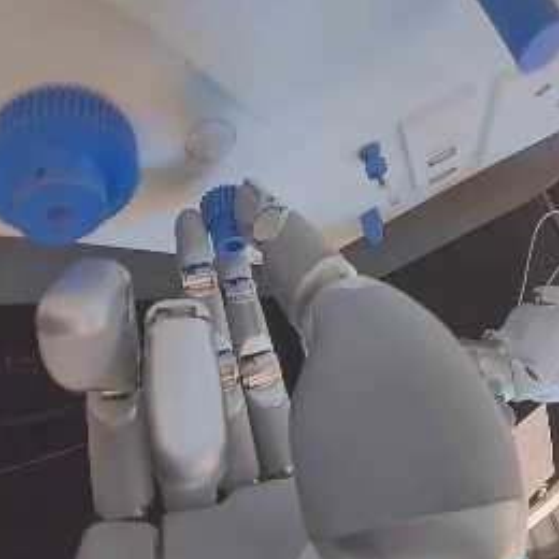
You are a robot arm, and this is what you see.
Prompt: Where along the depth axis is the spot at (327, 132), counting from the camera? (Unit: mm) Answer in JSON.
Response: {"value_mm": 144}

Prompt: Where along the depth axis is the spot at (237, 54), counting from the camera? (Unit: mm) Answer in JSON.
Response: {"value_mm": 81}

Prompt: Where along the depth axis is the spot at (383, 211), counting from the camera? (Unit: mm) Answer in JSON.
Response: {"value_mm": 290}

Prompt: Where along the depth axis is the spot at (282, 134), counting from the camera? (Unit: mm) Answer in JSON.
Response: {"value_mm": 134}

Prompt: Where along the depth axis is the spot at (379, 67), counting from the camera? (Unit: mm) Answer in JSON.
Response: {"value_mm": 108}

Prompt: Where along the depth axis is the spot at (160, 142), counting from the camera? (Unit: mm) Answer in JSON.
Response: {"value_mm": 113}

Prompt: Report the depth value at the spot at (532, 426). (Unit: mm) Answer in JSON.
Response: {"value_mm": 841}

